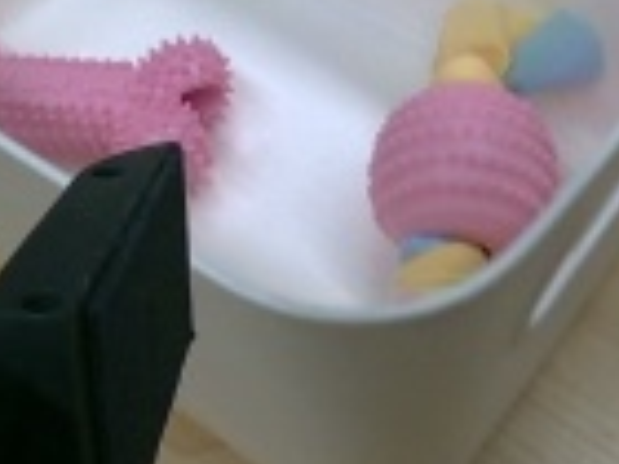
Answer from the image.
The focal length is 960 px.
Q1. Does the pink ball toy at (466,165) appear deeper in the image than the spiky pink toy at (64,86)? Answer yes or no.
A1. no

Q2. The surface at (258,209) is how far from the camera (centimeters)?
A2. 32.6 centimeters

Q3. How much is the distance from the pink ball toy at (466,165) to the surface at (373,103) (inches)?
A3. 3.4 inches

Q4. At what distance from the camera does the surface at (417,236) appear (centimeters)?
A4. 27.6 centimeters

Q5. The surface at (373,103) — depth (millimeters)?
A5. 343 millimeters

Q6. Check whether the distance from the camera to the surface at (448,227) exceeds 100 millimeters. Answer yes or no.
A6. yes

